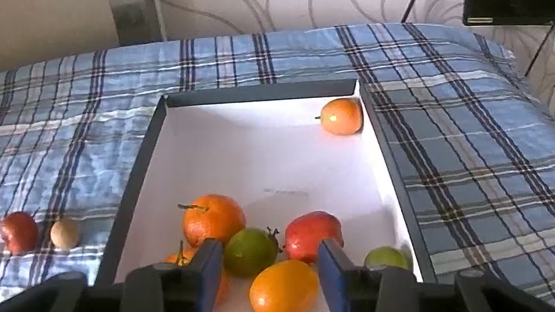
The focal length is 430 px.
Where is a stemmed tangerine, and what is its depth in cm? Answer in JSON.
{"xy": [214, 219], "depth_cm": 25.6}
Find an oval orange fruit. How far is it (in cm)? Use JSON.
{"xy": [282, 291], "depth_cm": 21.1}
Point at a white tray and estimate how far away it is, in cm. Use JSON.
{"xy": [262, 158], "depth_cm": 34.1}
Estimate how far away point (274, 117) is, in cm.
36.9
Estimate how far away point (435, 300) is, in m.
0.08
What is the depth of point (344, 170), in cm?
32.3
